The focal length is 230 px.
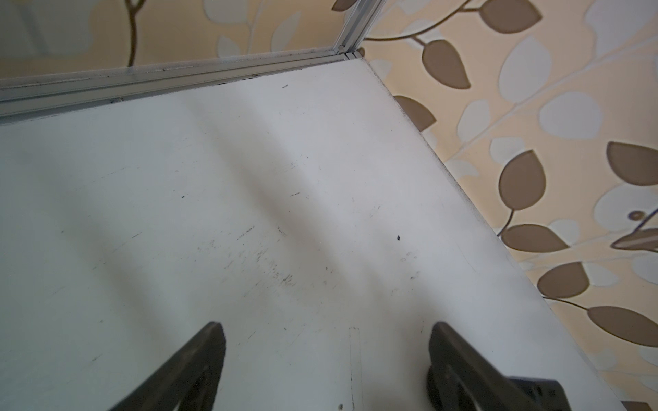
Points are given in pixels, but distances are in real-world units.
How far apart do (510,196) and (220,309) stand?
543 mm

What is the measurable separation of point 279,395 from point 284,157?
0.210 m

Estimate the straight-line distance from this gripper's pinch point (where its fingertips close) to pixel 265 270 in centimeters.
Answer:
12.6

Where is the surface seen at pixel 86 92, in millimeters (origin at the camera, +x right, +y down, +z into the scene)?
(-234, -102, 221)

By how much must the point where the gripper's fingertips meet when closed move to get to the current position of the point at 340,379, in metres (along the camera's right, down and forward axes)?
(0.011, 0.094, 0.110)

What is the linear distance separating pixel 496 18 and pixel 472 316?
17.25 inches

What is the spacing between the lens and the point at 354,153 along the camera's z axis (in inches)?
13.32

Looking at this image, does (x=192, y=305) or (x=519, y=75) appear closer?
(x=192, y=305)

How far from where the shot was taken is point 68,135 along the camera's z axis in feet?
0.558

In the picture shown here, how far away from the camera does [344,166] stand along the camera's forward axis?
316 millimetres

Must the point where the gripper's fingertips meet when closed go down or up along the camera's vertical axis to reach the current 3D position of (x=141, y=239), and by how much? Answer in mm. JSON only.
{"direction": "up", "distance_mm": 27}

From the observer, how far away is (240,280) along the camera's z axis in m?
0.193

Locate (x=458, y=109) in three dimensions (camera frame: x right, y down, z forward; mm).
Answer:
(256, -177, 451)

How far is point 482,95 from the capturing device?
0.419m

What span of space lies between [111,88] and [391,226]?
351mm

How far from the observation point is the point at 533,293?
46.5 centimetres

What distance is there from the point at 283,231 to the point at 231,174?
0.073 meters

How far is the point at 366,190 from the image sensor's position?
0.320 meters

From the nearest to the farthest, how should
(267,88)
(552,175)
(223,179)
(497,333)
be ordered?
(223,179) < (267,88) < (497,333) < (552,175)

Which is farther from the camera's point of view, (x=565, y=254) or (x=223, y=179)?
(x=565, y=254)

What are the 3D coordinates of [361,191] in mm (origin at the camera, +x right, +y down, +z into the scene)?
(45, -18, 314)

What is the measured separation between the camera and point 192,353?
2.91 inches

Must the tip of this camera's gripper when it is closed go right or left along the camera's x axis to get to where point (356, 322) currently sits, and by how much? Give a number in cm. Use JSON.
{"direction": "right", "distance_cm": 2.9}

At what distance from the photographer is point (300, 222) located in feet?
0.804

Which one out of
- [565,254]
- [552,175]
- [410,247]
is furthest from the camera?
[565,254]

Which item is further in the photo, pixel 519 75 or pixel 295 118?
pixel 519 75

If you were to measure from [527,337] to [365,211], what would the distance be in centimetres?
36.7
